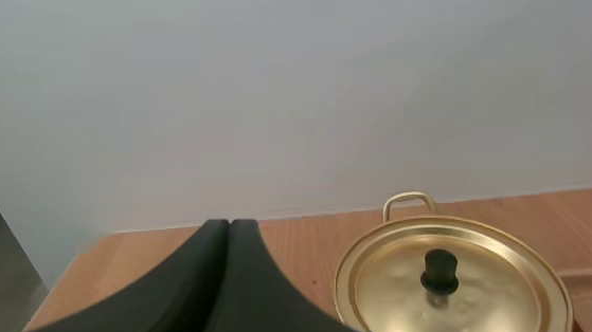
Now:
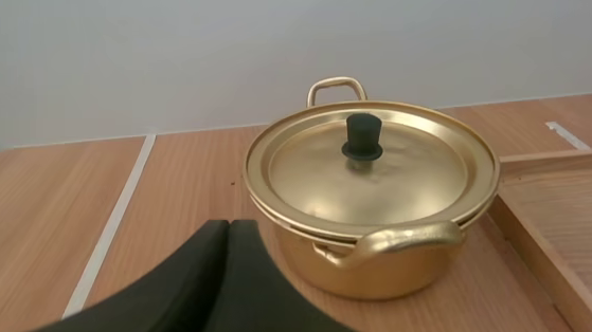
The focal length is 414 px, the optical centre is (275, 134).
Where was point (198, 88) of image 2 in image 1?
[279, 182]
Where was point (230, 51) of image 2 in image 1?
[308, 151]
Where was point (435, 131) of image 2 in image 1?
[509, 257]
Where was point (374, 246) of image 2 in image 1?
out of view
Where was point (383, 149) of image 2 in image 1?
[459, 281]
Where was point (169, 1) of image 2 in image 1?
[255, 112]
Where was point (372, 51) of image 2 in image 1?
[441, 149]
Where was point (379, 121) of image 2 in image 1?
[454, 257]
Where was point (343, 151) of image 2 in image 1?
[422, 282]
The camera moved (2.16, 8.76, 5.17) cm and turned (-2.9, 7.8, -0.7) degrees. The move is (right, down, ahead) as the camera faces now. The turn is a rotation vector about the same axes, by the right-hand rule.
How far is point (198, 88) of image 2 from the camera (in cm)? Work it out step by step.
Match in image 1: (279, 182)
Lens distortion: small
Corrected for the turn = (279, 182) rotated by (2.9, -7.8, 0.7) degrees = (222, 161)
Parallax in y = 161 - 88 = 73 px
Pixels from centre = 161 - 134 = 27 px
Depth = (focal length * move down - pixels from centre * move ahead) / parallax = (414 * 8.76 - 27 * 5.17) / 73 = (3626.64 - 139.59) / 73 = 3487.05 / 73 = 47.8 cm
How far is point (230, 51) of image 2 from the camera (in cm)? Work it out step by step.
Match in image 1: (308, 151)
Lens distortion: small
Corrected for the turn = (308, 151) rotated by (2.9, -7.8, 0.7) degrees = (251, 130)
Parallax in y = 130 - 51 = 79 px
Pixels from centre = 130 - 134 = -4 px
Depth = (focal length * move down - pixels from centre * move ahead) / parallax = (414 * 8.76 - (-4) * 5.17) / 79 = (3626.64 - (-20.68)) / 79 = 3647.32 / 79 = 46.2 cm
